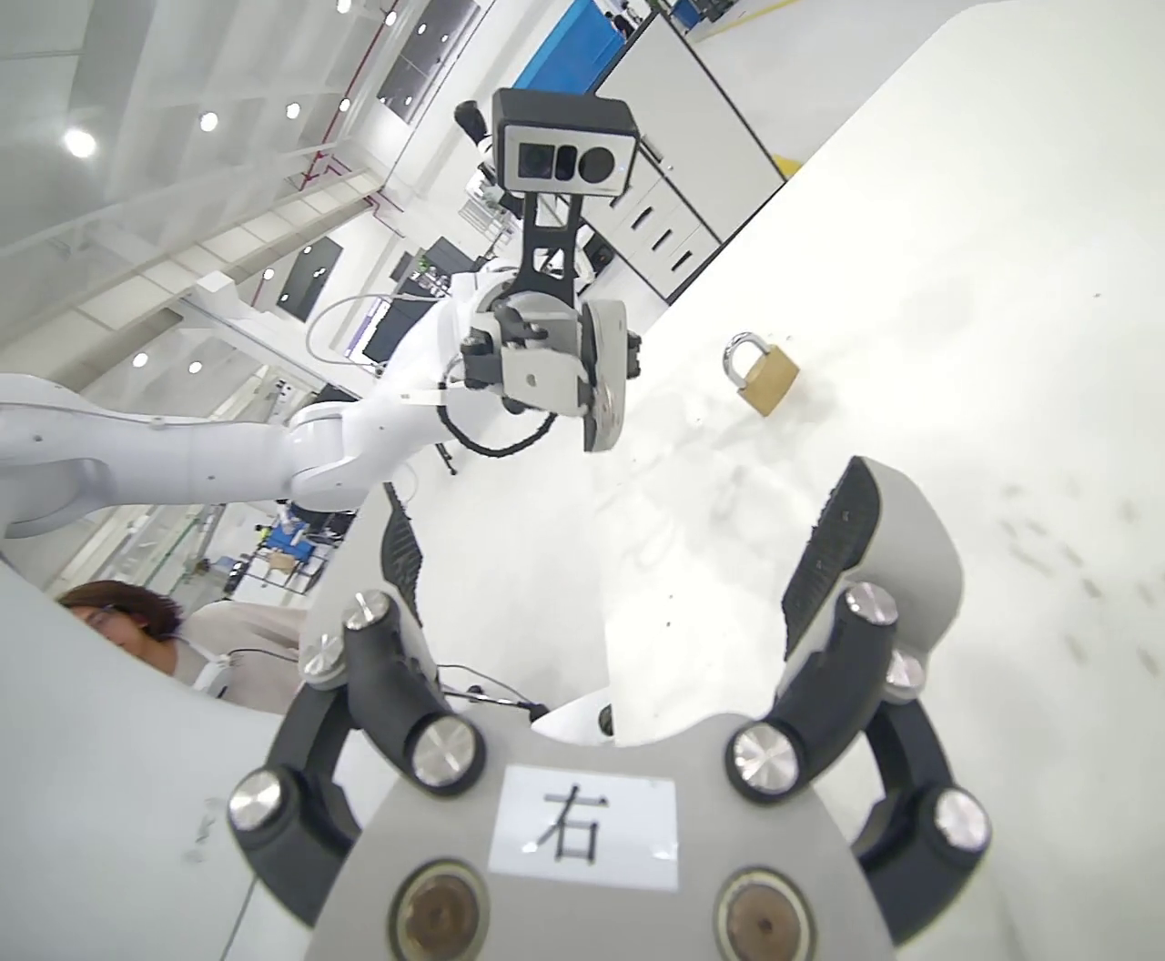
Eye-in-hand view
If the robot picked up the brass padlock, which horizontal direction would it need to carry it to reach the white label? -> left
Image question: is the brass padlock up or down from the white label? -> up
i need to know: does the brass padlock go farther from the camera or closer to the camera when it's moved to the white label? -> closer
